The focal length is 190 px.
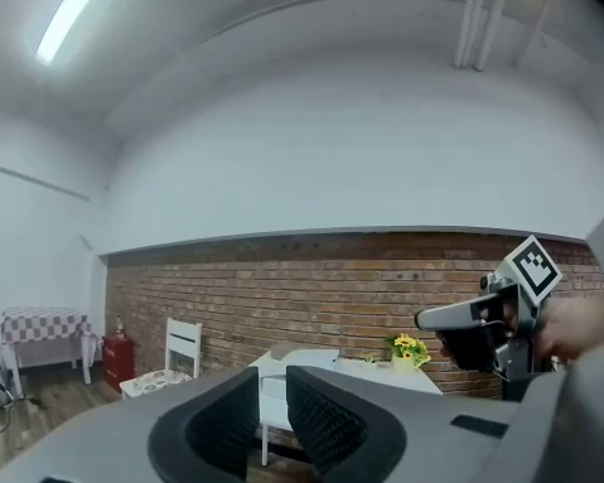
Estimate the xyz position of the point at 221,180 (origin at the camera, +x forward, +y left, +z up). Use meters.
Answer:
(1.217, 0.535, 0.427)

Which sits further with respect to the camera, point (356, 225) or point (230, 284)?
point (230, 284)

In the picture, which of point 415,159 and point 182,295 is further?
point 182,295

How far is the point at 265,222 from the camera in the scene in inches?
41.56

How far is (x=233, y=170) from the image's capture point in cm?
121.0

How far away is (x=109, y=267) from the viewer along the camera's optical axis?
165.8cm

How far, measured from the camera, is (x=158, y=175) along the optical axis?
4.819 ft

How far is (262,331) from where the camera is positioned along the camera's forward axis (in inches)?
40.96

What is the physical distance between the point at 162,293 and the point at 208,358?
71.9cm

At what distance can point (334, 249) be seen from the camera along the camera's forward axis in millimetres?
1073

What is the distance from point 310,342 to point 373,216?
74.4cm

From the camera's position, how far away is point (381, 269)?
3.240 feet

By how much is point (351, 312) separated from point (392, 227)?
48.1 cm

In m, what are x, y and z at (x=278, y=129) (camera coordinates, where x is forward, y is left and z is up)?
(1.203, 0.141, 0.753)

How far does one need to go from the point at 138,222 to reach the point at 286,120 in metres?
1.544

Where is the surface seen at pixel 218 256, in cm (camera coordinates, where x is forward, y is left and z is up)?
(124.7, 58.0, -9.6)

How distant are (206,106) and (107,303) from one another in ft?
8.209

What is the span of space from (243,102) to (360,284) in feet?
5.309

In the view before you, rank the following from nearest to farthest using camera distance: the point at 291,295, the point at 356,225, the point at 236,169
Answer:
the point at 356,225
the point at 291,295
the point at 236,169

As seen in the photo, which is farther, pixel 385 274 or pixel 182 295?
pixel 182 295

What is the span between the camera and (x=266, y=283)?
1115 mm

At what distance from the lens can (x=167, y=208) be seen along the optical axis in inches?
51.84

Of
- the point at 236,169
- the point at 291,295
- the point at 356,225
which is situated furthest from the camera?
the point at 236,169
